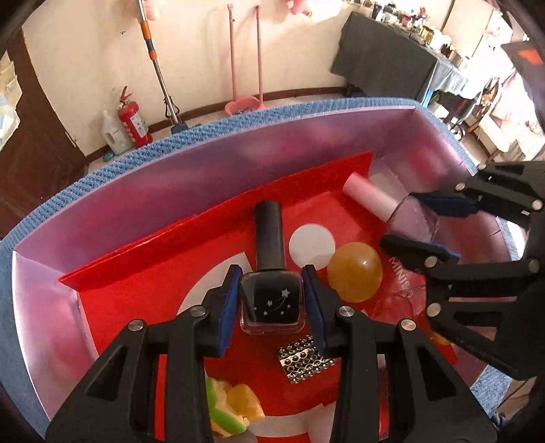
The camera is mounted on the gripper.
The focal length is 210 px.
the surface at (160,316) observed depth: 11 centimeters
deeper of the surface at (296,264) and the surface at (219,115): the surface at (219,115)
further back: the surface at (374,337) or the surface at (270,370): the surface at (270,370)
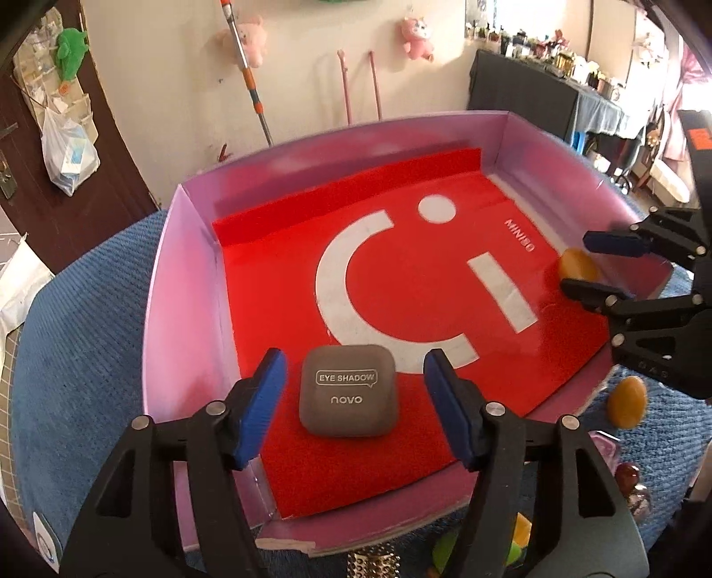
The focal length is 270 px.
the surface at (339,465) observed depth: 12 centimeters
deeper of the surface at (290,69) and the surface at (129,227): the surface at (290,69)
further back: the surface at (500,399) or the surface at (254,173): the surface at (254,173)
